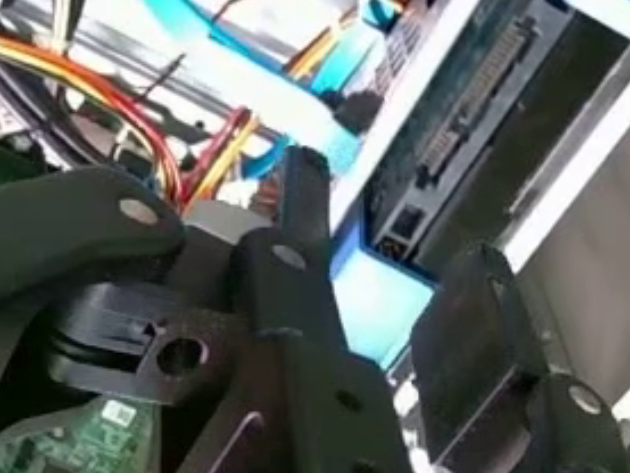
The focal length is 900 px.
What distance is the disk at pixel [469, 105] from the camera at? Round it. Its depth is about 19 centimeters.
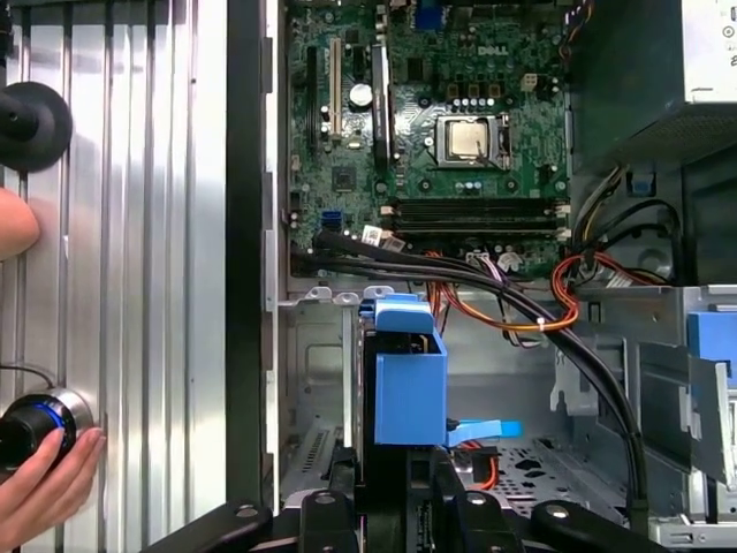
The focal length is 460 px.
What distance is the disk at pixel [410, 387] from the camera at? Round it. Its depth is about 13 centimeters.
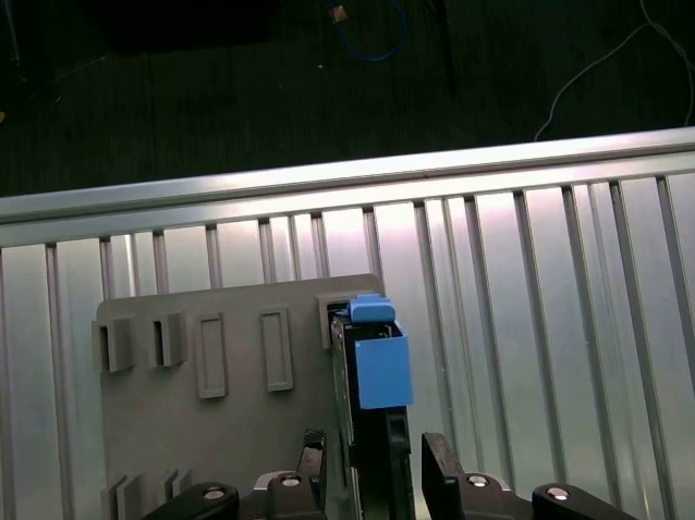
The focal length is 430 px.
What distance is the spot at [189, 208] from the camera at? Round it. Its depth is about 32 centimeters.
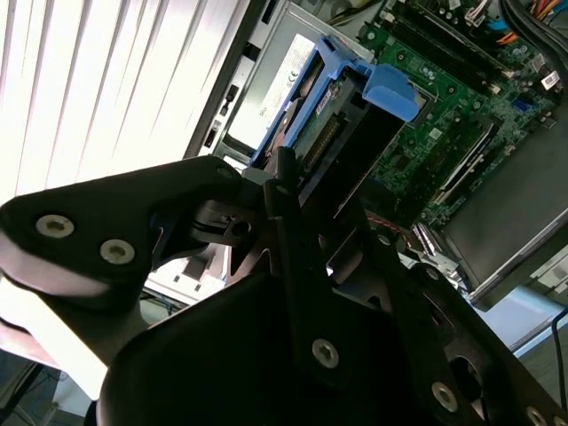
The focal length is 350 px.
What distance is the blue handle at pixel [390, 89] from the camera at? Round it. Its depth is about 12 centimeters.
